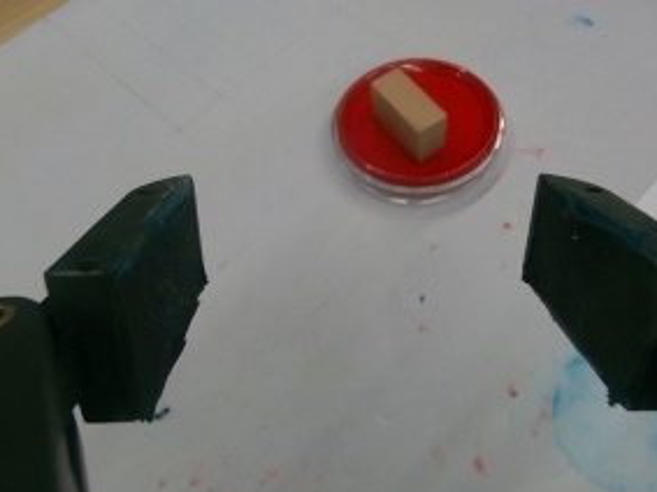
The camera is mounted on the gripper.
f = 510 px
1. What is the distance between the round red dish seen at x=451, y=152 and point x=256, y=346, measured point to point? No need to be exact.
~5 inches
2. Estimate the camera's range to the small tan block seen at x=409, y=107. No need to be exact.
~8 inches
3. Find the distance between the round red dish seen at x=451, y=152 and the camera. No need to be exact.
~9 inches
